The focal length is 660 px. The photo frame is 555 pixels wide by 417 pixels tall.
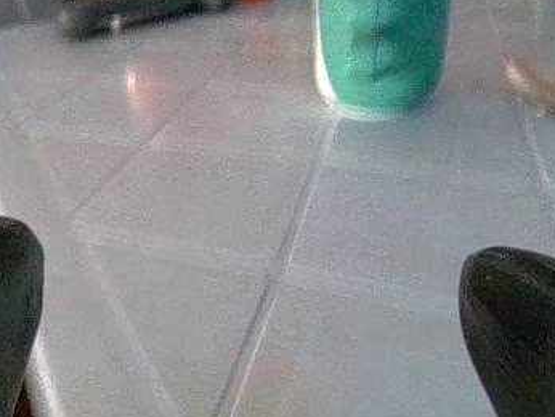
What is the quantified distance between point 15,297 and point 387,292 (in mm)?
183

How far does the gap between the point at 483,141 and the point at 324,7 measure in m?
0.119

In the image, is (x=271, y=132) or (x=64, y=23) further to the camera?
(x=64, y=23)

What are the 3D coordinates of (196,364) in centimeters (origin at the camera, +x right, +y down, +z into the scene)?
(-2.8, 5.3, 21.6)

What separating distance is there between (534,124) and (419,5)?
9.7cm

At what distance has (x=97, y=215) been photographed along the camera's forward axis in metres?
0.310

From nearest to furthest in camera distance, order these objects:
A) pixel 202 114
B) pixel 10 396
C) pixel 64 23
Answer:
1. pixel 10 396
2. pixel 202 114
3. pixel 64 23

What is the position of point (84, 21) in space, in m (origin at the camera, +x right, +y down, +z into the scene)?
(-0.192, -0.185, 0.629)

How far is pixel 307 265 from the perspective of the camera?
26.7 cm

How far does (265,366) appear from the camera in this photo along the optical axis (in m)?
0.215

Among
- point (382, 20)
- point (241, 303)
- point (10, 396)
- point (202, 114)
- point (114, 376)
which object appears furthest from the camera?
point (202, 114)

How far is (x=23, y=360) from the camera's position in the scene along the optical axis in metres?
0.091

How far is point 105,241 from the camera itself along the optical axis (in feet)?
0.945

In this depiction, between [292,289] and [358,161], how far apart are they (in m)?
0.119

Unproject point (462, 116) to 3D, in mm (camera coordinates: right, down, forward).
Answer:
(110, -55, 403)

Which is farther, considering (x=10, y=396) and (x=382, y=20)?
(x=382, y=20)

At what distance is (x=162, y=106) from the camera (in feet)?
1.455

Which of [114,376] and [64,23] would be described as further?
[64,23]

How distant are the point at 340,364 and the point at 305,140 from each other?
7.38 inches

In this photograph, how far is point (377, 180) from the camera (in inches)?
13.08

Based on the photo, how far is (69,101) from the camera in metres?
0.469

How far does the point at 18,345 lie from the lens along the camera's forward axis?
0.286ft

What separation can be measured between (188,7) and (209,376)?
562mm
